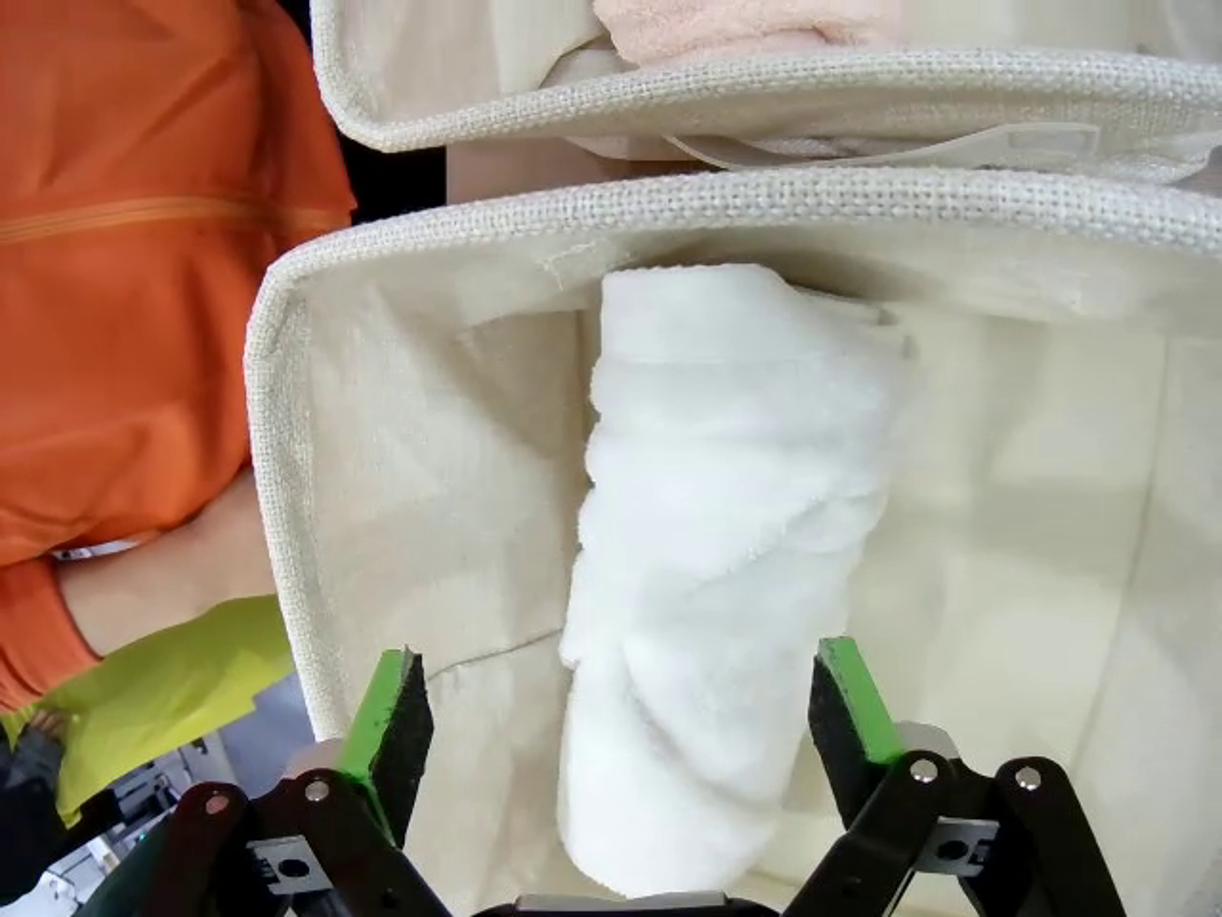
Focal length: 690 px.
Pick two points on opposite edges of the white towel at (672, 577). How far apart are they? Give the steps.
Physical span ≈ 7.5 cm
Opposite edges: (572, 566), (846, 598)
Span in pixels = sqrt((846 - 572)^2 + (598 - 566)^2) = 276 px
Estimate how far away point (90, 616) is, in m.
0.328
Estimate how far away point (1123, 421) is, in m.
0.162
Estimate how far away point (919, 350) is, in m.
0.190
